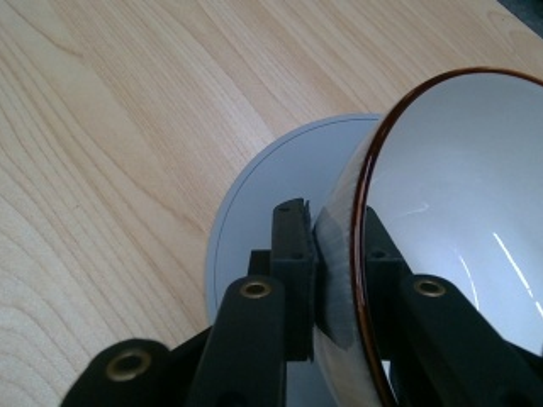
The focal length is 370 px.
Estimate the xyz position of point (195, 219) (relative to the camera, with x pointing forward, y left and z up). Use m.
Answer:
(0.162, 0.032, -0.007)

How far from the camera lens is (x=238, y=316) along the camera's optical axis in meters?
0.06

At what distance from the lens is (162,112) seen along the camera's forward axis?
0.594 feet

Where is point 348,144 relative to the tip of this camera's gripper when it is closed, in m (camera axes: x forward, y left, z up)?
(0.068, -0.023, 0.035)

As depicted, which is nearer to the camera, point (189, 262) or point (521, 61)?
point (189, 262)

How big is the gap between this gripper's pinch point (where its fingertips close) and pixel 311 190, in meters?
0.06

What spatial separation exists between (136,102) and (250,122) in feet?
0.18

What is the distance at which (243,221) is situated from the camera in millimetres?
158

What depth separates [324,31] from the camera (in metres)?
0.21

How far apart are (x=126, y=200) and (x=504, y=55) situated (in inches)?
9.30

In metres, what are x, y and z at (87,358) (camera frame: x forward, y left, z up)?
(0.137, 0.067, -0.057)

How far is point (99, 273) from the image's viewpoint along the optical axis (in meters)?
0.15

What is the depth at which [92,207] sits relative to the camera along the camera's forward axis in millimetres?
160

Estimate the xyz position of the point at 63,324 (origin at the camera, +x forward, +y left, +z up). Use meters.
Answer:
(0.141, 0.077, -0.045)

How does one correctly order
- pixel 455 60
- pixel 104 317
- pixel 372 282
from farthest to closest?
1. pixel 455 60
2. pixel 104 317
3. pixel 372 282

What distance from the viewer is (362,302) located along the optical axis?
66 mm

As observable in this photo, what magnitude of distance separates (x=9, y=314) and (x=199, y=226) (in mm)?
76

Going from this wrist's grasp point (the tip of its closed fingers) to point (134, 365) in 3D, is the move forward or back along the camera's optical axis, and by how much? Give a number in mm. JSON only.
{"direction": "back", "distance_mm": 55}

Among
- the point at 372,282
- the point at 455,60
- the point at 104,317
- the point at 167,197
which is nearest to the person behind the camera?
the point at 372,282

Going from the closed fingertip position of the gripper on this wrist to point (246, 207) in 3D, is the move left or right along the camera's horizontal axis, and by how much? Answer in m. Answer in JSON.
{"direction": "left", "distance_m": 0.025}

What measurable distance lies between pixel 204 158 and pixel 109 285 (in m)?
0.07

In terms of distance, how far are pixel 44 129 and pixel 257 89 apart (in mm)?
101

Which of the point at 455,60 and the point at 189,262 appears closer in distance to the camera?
the point at 189,262

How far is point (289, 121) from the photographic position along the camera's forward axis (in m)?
0.19

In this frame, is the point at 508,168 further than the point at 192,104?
No

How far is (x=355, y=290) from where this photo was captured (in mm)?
67

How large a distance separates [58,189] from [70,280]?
41mm
